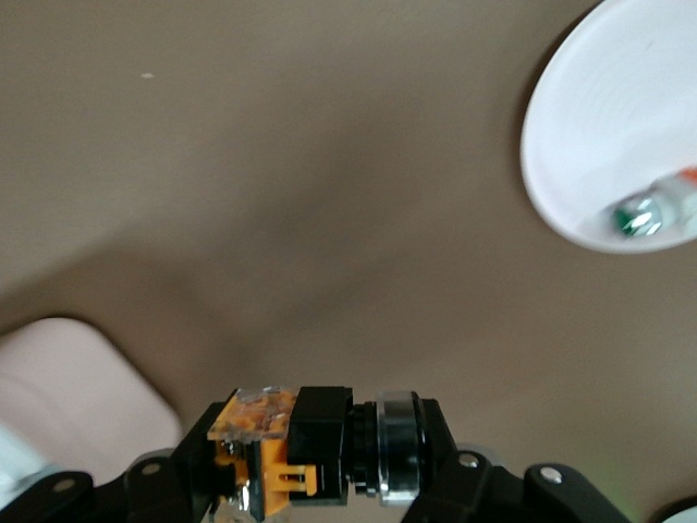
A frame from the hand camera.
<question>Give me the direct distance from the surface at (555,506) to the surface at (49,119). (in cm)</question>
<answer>~39.2 centimeters.</answer>
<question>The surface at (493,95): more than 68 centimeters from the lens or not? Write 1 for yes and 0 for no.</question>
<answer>0</answer>
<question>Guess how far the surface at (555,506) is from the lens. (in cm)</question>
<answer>~9.2 centimeters.</answer>
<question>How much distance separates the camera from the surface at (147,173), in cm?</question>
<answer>~33.4 centimeters.</answer>
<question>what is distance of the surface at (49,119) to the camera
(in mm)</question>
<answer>~318 millimeters.</answer>
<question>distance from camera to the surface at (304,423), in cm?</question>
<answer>~12.5 centimeters.</answer>
